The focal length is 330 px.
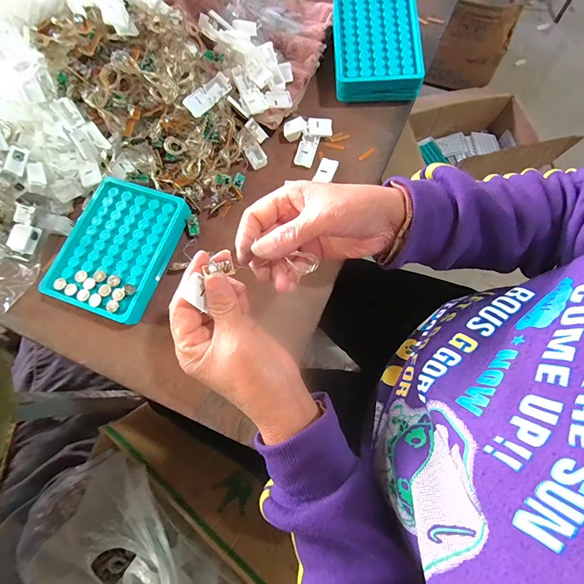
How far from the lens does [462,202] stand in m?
0.255

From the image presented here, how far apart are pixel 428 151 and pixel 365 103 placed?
0.894 m

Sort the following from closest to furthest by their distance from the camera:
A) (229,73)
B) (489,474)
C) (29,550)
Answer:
(489,474), (229,73), (29,550)

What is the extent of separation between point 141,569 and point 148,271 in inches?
12.17

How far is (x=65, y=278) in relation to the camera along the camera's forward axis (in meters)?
0.325

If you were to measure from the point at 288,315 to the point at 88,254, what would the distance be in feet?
0.671

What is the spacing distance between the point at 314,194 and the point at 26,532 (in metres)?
0.706

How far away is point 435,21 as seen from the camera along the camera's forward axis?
0.428 m

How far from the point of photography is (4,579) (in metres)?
0.572

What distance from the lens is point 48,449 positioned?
0.686m

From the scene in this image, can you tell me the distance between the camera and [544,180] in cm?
28.8

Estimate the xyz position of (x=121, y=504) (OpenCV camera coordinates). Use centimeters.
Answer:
(-21.1, 26.5, 42.4)

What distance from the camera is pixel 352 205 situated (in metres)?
0.234

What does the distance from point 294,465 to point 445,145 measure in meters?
1.254

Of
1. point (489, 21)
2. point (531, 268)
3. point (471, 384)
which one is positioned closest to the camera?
point (471, 384)

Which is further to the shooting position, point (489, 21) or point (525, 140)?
point (525, 140)

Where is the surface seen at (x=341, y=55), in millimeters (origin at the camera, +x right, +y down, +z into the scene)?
(57, -270, 375)

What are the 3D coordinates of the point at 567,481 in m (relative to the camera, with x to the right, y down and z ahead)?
(0.133, 0.092, 0.154)

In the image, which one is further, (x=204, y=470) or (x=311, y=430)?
(x=204, y=470)

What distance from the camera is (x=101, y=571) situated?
1.681ft

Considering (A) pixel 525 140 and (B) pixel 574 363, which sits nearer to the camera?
(B) pixel 574 363

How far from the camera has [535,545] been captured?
137 millimetres

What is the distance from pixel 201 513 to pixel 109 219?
430 mm
